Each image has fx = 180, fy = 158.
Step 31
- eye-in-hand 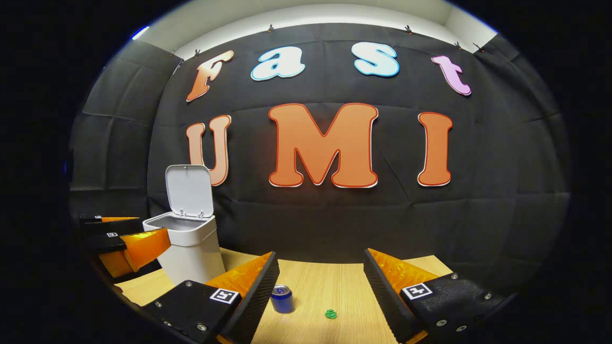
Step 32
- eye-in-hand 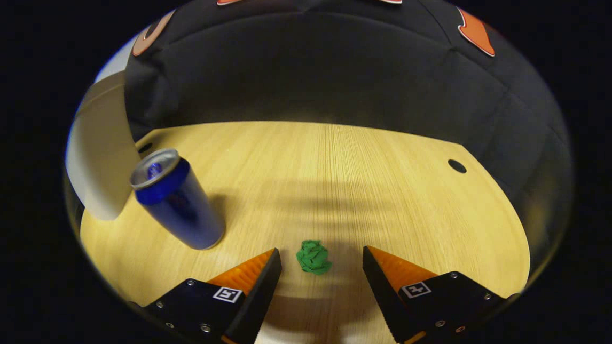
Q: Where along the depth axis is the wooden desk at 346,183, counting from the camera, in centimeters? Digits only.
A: 26.5
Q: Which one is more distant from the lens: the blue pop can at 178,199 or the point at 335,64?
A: point at 335,64
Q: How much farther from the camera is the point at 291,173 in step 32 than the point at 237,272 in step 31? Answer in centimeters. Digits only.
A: 18.2
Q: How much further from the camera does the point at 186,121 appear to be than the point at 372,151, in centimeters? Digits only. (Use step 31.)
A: 14.8
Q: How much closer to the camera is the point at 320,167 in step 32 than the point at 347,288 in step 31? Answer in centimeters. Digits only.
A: 14.9
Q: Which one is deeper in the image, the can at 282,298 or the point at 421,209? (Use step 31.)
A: point at 421,209
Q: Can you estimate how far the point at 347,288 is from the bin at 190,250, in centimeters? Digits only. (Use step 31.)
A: 51.6
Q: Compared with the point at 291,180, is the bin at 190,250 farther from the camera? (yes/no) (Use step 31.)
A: no
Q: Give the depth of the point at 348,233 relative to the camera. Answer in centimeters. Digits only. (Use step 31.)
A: 59.7
